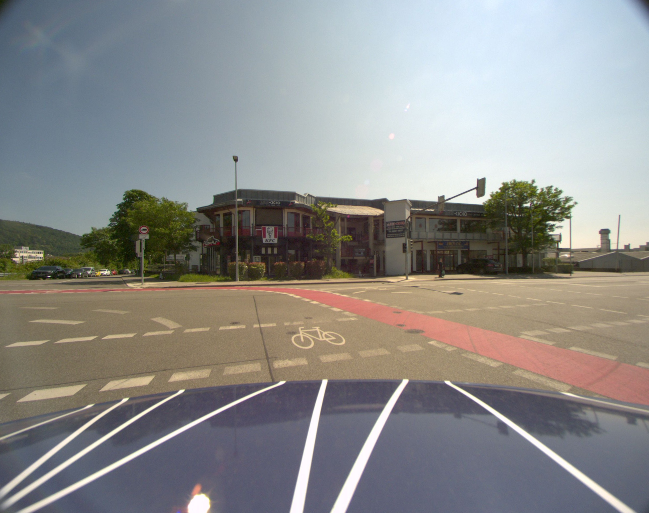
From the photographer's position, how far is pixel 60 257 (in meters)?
38.6

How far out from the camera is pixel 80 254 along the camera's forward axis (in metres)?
51.2

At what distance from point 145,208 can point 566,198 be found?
41.4 meters

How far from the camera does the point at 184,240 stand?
21715mm

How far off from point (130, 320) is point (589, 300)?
15783 millimetres

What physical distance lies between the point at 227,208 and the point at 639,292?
28125 mm

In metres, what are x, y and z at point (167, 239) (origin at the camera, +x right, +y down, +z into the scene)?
(-16.00, -1.66, 24.40)

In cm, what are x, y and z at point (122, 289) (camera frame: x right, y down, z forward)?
(-1274, 209, 1503)

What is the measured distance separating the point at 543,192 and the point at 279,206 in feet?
96.0

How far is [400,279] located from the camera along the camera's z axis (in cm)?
1970

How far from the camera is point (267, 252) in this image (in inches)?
957

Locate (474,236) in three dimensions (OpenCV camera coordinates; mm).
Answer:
(18378, -2343, 29169)

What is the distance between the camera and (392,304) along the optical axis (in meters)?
8.55

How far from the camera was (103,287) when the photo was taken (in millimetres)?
16877

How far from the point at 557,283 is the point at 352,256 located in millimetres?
16807

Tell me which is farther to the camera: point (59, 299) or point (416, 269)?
point (416, 269)

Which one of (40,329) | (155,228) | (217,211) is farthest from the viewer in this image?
(217,211)

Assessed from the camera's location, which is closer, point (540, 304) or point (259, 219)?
point (540, 304)

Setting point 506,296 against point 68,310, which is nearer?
point 68,310

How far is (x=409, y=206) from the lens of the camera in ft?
84.1

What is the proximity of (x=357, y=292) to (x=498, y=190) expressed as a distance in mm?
29979

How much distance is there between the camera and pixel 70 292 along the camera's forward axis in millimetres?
13205

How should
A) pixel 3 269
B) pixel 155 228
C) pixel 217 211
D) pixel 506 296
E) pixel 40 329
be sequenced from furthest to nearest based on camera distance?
pixel 3 269 > pixel 217 211 > pixel 155 228 > pixel 506 296 > pixel 40 329
